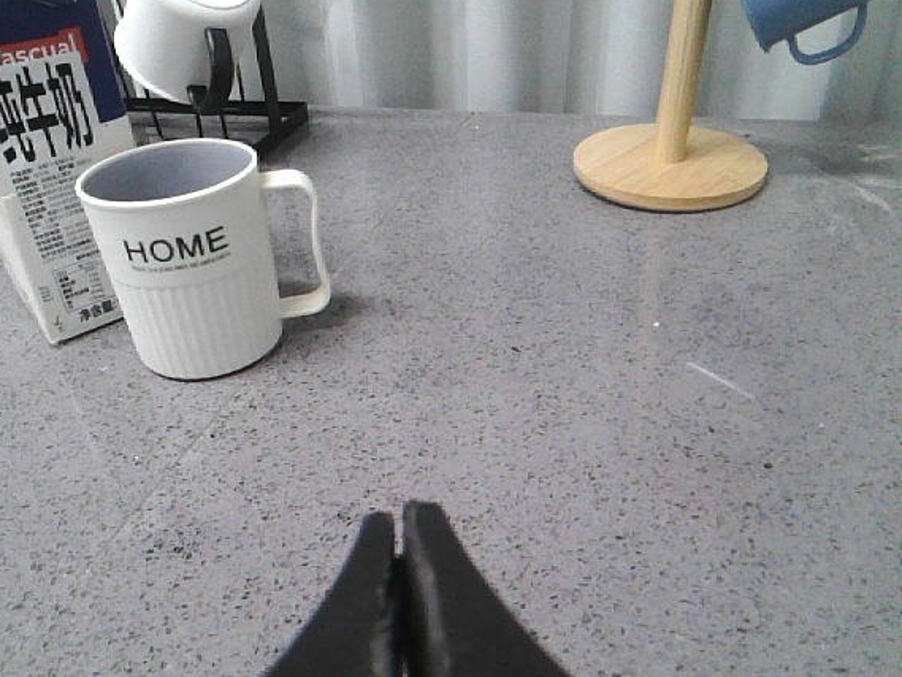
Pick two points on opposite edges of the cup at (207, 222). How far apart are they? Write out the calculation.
Actual span ≈ 11.1 cm
Edge pixels: (176, 140), (259, 358)
Span in the image = √((259 - 176)² + (358 - 140)²) = 233 px
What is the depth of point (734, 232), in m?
0.453
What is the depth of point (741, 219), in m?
0.465
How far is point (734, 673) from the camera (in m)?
0.229
